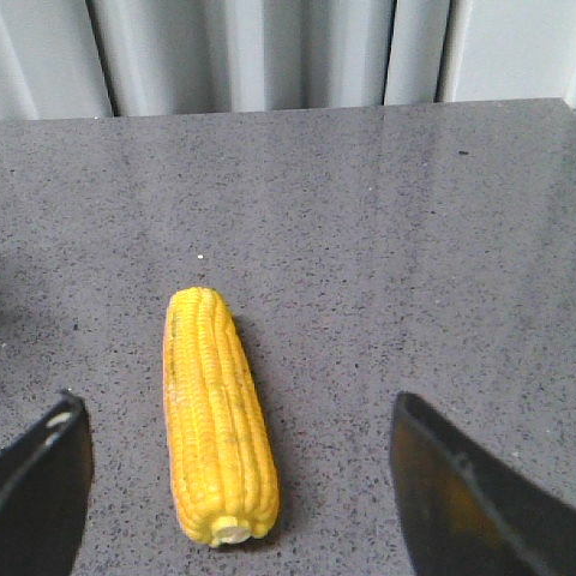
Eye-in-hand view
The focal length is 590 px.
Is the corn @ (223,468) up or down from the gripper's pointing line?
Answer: down
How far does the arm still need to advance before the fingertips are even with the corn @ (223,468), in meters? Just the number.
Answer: 0.119
